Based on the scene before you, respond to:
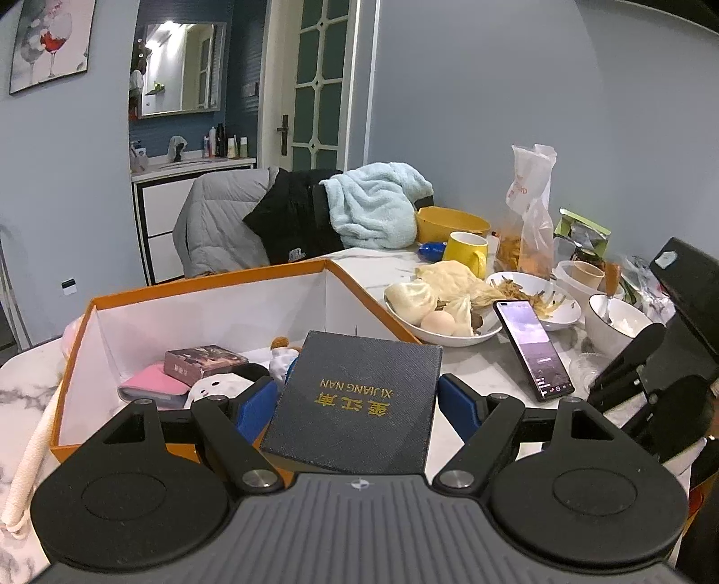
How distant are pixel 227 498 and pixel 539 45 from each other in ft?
3.218

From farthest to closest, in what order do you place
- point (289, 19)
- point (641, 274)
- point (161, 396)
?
point (289, 19)
point (641, 274)
point (161, 396)

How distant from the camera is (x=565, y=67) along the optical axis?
1.801 ft

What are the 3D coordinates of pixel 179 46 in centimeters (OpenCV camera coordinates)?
(-122.4, -171.1, 153.0)

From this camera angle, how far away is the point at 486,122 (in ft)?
2.568

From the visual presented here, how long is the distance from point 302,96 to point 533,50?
1230 mm

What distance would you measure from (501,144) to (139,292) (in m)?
0.871

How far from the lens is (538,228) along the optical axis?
1.774ft

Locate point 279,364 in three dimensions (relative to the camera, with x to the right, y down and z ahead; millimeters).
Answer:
(-76, 61, 306)

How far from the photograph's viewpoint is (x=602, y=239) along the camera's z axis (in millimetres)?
601

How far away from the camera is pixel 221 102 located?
5.952 ft

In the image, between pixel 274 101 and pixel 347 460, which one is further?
pixel 274 101

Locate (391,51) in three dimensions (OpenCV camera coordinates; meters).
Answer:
(0.106, -0.867, 0.935)

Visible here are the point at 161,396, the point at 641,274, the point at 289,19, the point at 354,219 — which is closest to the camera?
the point at 161,396

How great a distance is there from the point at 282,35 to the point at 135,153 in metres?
1.048

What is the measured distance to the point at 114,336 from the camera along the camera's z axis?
28.8 cm

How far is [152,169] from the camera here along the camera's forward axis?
1.484 m

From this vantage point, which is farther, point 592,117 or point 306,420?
point 592,117

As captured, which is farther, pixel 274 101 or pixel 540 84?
pixel 274 101

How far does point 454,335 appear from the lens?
1.335 feet

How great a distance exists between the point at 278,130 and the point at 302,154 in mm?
235

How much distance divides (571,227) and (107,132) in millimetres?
1771

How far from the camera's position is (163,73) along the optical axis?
1.551m
